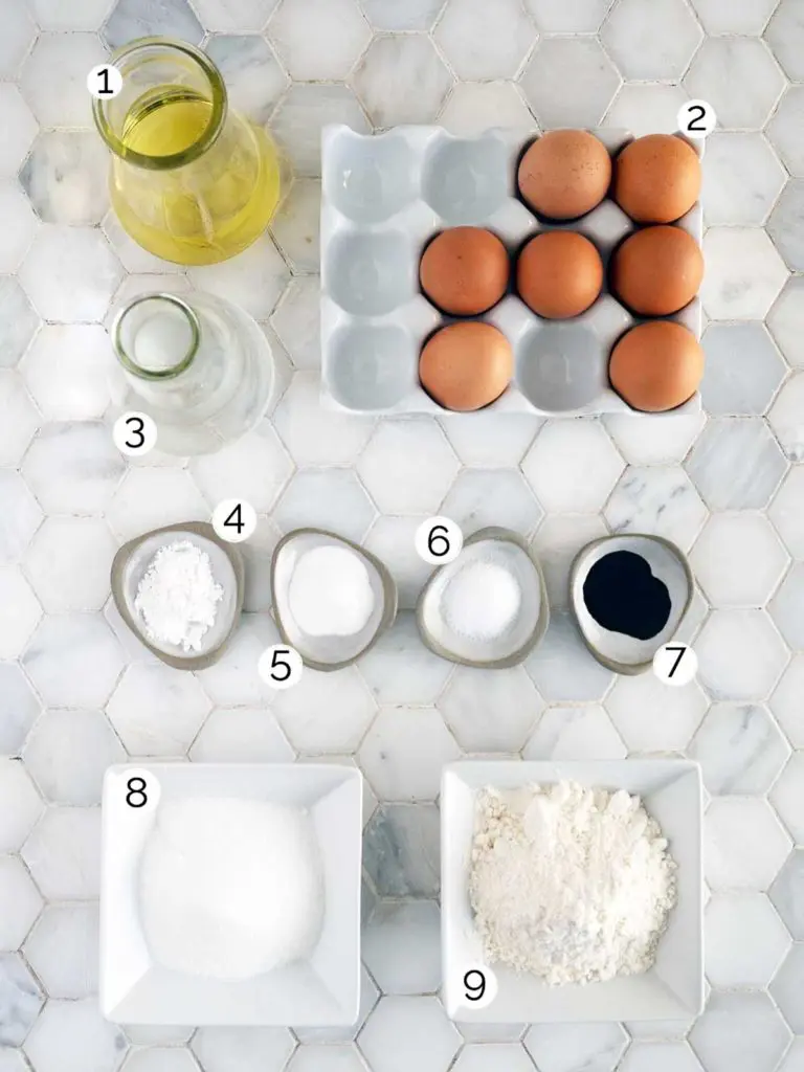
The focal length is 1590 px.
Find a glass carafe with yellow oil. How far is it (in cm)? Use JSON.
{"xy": [184, 155], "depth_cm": 71.5}
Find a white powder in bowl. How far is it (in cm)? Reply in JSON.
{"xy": [229, 888], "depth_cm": 78.3}
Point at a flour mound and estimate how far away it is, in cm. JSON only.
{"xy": [570, 883], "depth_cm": 77.2}
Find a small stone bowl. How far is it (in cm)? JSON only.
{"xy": [221, 573], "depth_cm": 82.6}
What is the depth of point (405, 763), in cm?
84.0
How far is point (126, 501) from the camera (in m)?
0.843
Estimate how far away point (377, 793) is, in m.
0.840
